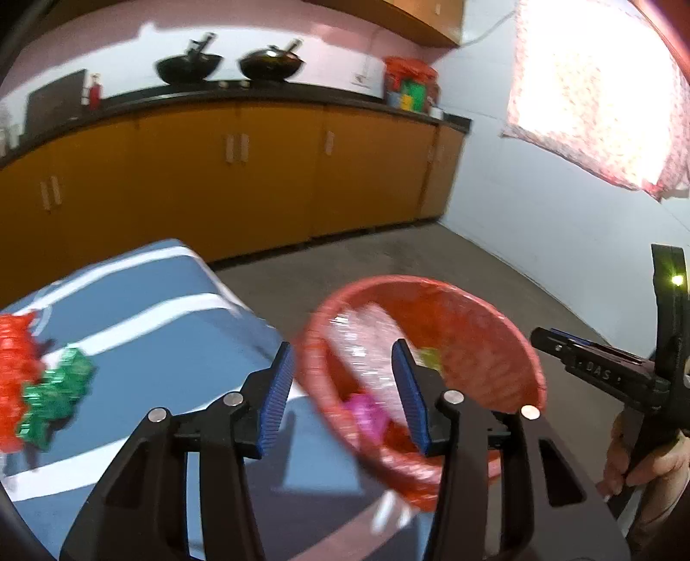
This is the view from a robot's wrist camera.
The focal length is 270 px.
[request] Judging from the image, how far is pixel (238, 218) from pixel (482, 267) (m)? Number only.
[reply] 1.401
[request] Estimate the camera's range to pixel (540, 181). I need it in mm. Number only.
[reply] 1236
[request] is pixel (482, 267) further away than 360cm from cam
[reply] no
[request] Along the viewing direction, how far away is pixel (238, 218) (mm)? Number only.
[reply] 1008
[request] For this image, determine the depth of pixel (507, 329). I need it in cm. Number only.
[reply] 30.3
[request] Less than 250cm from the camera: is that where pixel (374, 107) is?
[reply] yes
